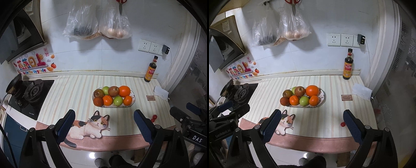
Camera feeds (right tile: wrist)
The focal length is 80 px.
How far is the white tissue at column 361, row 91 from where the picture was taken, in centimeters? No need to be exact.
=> 47
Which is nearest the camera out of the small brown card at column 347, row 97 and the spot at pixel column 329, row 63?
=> small brown card at column 347, row 97
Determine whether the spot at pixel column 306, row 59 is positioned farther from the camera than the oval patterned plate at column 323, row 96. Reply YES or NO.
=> YES
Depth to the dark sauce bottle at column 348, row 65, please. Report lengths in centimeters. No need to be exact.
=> 49
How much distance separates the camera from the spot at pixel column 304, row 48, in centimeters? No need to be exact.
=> 50
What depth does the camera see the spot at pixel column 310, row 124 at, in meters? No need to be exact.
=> 0.40
